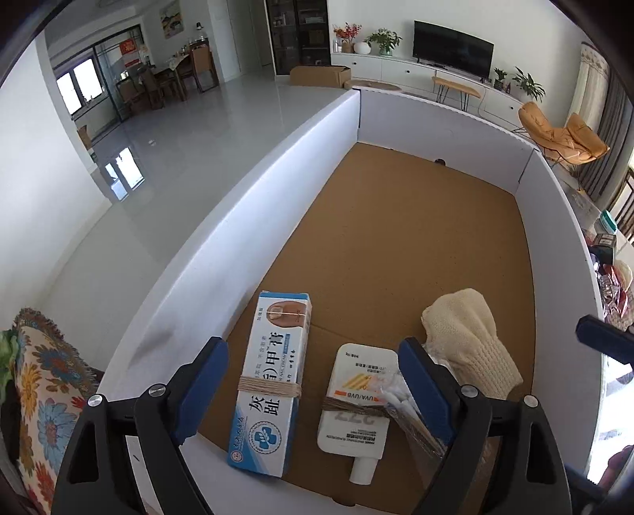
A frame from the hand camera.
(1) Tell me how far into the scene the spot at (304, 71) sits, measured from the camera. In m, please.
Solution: Estimated at 2.028 meters.
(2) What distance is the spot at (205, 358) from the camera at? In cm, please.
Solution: 8.9 centimeters from the camera.
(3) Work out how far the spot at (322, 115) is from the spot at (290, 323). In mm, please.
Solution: roughly 217 millimeters
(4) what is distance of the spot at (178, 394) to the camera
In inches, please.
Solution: The camera is 2.6 inches from the spot at (178, 394).
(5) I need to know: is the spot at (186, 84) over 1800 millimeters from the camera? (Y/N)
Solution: Y
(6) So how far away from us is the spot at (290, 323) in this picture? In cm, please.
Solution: About 17.1 centimeters from the camera.
